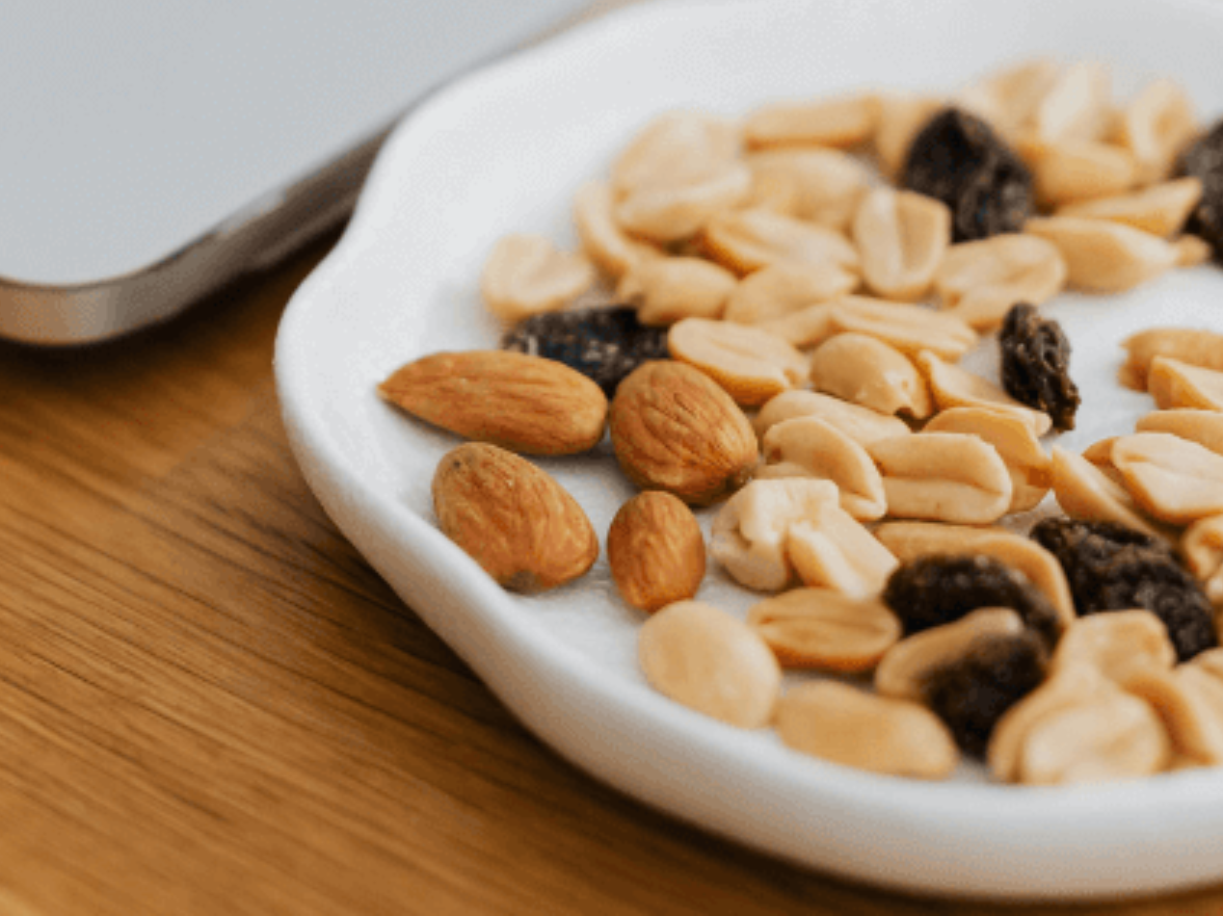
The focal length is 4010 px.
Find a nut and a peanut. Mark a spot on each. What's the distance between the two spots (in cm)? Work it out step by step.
Nut: pixel (501, 400), depth ≈ 37.3 cm
Peanut: pixel (865, 729), depth ≈ 34.1 cm
Gap across the image ≈ 3.8 cm
Depth gap = 37.3 - 34.1 = 3.2 cm
Straight-line distance = √(gap across the image² + depth gap²) = √(3.8² + 3.2²) = 5.0 cm
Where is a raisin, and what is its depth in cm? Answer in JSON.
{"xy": [591, 342], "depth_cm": 38.6}
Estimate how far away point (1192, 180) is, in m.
0.41
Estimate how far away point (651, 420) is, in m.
0.37
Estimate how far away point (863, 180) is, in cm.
40.9
